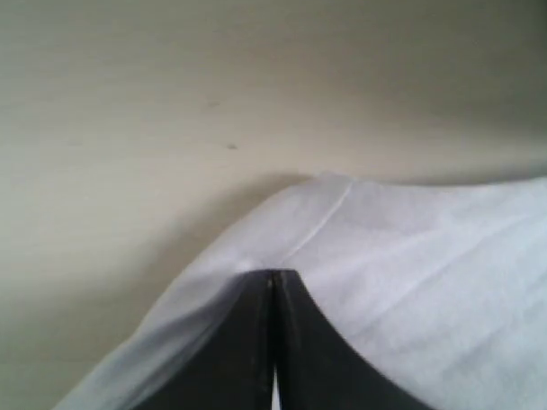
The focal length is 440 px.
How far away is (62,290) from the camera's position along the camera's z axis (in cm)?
13.3

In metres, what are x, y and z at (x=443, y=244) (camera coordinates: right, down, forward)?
(0.048, 0.011, 0.126)

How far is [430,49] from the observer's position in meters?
0.13

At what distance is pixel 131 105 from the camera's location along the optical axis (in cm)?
13.6

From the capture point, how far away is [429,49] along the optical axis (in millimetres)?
133

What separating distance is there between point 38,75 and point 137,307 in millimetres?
78

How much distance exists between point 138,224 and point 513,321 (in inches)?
4.34

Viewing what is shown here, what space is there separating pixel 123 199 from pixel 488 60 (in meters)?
0.12

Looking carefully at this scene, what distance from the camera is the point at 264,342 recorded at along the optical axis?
8.4cm

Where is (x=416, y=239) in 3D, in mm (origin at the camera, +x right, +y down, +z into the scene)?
(40, 10, 125)

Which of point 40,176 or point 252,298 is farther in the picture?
point 40,176

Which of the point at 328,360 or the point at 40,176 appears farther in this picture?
the point at 40,176

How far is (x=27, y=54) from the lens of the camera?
5.43 inches

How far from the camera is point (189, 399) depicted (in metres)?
0.06

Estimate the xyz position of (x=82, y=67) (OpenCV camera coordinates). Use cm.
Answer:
(-6.0, -4.3, 13.7)

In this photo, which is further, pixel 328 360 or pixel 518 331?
pixel 518 331

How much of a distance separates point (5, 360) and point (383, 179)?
0.12 m

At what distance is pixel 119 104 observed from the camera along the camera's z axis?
5.35 inches

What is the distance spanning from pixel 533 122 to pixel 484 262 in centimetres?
4.4

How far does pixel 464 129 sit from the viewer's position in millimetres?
131

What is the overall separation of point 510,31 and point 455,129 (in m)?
0.03
